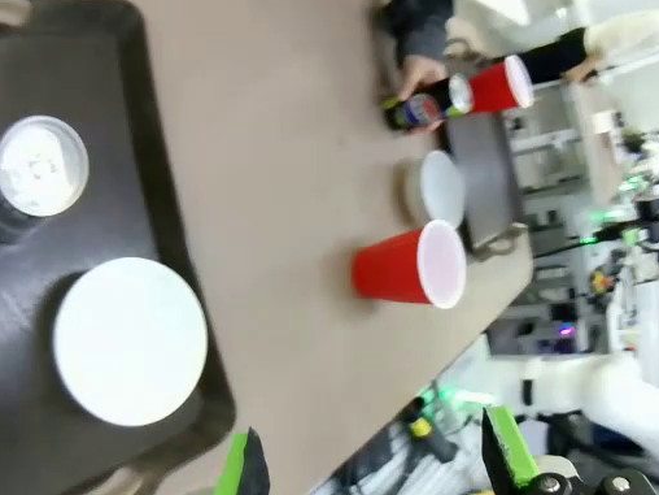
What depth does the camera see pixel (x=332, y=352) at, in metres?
0.539 metres

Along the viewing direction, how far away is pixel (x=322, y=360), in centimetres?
52.7 centimetres

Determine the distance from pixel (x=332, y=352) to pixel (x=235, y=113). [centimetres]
28.9 centimetres

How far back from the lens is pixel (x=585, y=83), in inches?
75.2 inches

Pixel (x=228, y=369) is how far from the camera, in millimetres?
434 millimetres

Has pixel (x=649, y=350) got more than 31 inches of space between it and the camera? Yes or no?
yes

